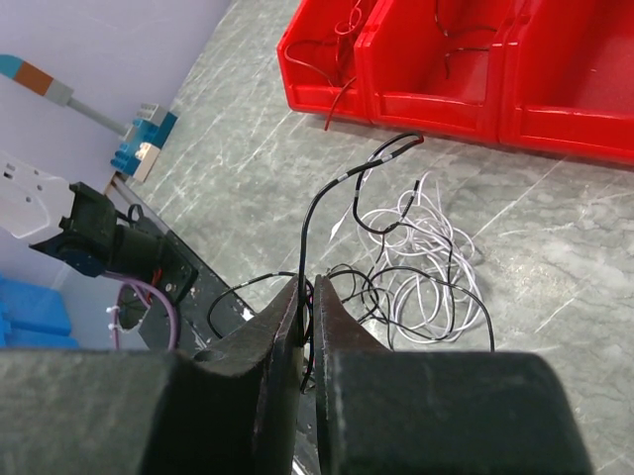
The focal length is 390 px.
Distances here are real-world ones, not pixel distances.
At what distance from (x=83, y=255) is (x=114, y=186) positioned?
0.348 metres

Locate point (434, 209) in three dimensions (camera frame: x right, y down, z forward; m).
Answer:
(0.090, -0.022, 0.319)

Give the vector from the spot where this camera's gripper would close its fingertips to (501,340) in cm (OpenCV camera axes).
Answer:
(12.3, 5.1, 10.7)

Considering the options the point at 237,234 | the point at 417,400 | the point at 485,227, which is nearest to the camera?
the point at 417,400

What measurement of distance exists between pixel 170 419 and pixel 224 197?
493 mm

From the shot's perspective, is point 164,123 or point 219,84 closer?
point 219,84

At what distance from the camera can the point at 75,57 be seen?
62.7 centimetres

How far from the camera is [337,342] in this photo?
0.268ft

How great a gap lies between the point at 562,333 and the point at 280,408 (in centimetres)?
23.3

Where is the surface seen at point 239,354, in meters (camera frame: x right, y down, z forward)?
(-0.016, 0.023, 0.074)

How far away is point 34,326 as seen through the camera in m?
0.567

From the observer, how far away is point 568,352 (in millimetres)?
233

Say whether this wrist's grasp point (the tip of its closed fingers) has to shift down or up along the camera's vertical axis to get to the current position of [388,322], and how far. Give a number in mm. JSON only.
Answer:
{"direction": "down", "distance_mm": 50}

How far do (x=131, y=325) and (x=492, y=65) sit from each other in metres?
0.514

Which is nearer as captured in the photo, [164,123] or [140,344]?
[140,344]

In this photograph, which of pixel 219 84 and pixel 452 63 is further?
pixel 219 84

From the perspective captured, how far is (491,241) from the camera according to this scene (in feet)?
0.927

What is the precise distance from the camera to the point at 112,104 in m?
0.683

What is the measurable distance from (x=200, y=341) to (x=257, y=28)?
48.5cm

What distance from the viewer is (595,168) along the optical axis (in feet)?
0.847

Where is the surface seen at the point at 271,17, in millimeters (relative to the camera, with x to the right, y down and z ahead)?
(-82, -338, 597)

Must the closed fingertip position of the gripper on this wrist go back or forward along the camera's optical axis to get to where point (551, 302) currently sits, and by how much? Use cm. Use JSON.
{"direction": "forward", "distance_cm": 9.8}

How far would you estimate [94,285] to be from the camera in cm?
63.3

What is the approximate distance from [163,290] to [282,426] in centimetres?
47.6

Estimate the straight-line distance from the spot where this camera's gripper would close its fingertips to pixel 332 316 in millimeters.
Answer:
50

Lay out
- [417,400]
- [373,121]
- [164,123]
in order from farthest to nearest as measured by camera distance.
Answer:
[164,123]
[373,121]
[417,400]

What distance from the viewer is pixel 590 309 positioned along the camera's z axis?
23.3 centimetres
